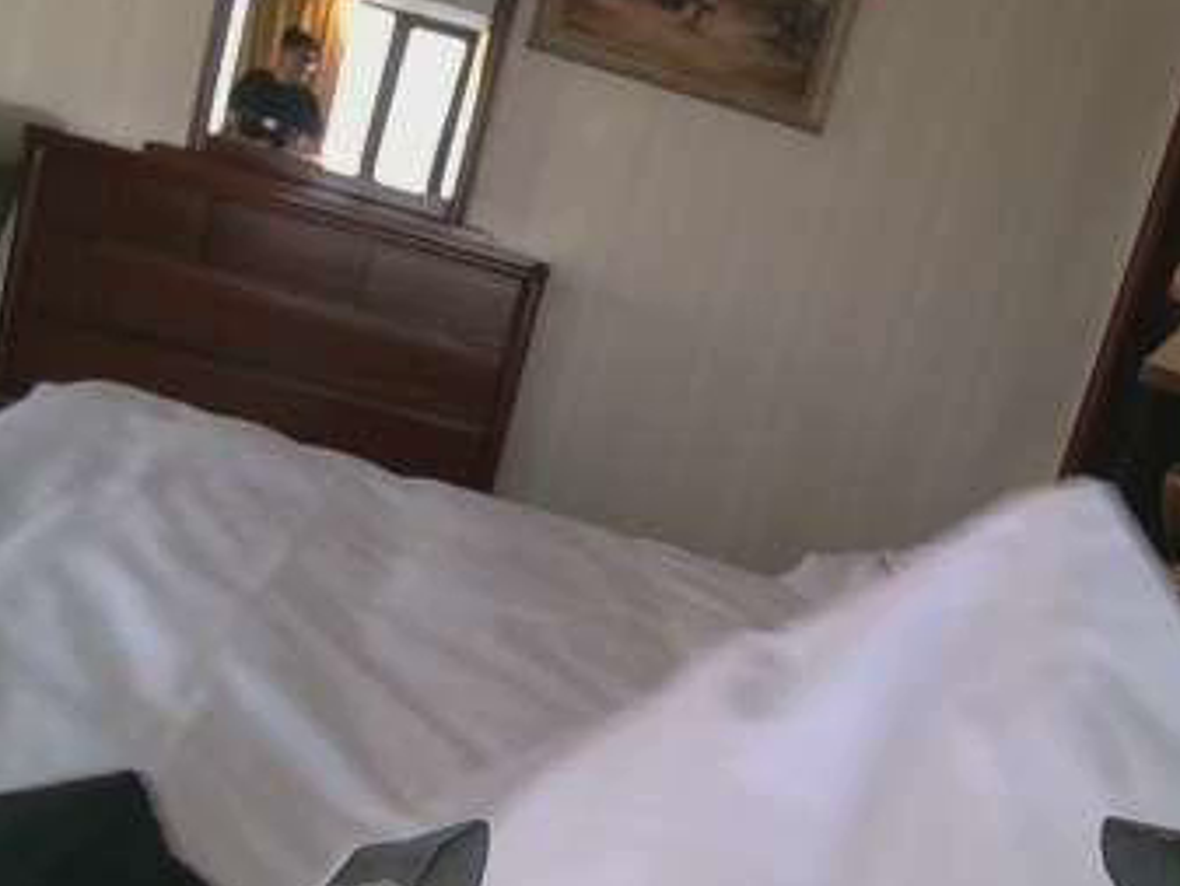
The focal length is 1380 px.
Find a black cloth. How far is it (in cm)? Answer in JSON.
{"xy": [271, 110], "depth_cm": 342.1}
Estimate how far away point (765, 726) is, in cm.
38.0
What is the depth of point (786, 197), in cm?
367.5
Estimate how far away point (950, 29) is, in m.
3.639
